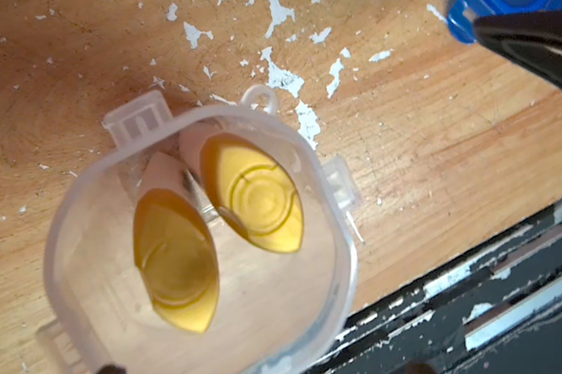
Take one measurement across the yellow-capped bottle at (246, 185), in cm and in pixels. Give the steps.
Actual size ≈ 2.3 cm
Edge pixels: (215, 208), (278, 163)
Size in pixels = √((278 - 215)² + (208 - 163)²) = 77 px
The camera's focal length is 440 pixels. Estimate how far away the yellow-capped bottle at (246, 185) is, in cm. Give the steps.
Distance = focal length × actual size / size in pixels = 440 × 2.3 / 77 = 13.1 cm
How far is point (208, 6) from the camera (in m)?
0.247
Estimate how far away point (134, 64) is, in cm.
23.9
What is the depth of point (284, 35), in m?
0.259
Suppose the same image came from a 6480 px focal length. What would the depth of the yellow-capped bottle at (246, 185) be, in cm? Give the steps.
Distance = focal length × actual size / size in pixels = 6480 × 2.3 / 77 = 193.6 cm
